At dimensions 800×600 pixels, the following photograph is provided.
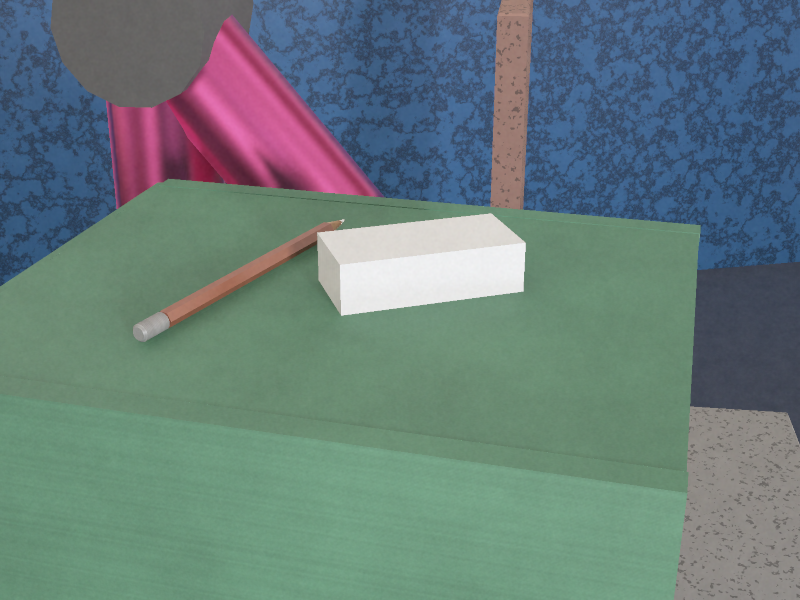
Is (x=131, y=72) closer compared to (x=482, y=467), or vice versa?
(x=482, y=467)

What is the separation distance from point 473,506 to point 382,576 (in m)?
0.045

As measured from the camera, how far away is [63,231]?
147.32 inches

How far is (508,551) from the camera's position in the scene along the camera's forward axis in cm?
34.4

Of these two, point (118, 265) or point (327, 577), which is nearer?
point (327, 577)

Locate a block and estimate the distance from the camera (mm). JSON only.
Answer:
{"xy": [419, 263], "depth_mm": 434}

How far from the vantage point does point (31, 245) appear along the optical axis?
3.740 metres

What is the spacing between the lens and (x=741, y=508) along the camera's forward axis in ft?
4.148

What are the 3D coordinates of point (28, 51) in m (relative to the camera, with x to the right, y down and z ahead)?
(-1.188, -0.794, 3.484)

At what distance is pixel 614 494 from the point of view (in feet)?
1.069

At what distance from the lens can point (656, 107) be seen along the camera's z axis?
157.19 inches

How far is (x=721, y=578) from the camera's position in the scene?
1.149 m

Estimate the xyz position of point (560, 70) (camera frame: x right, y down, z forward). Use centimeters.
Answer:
(56.9, -81.3, 386.2)

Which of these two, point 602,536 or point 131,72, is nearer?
point 602,536

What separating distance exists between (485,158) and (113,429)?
3640 mm

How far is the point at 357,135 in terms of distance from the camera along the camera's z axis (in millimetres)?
3811

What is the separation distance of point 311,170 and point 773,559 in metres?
0.763

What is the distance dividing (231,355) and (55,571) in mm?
102
